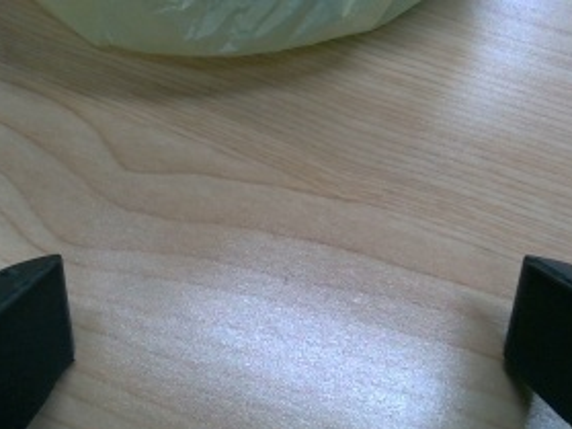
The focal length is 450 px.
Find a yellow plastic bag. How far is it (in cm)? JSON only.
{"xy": [197, 27], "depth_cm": 10.8}
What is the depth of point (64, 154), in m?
0.12
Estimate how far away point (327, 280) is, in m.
0.10
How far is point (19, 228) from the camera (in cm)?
11.0
